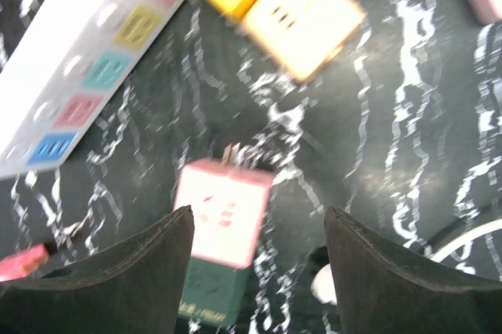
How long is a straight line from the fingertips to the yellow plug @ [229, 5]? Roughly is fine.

132 mm away.

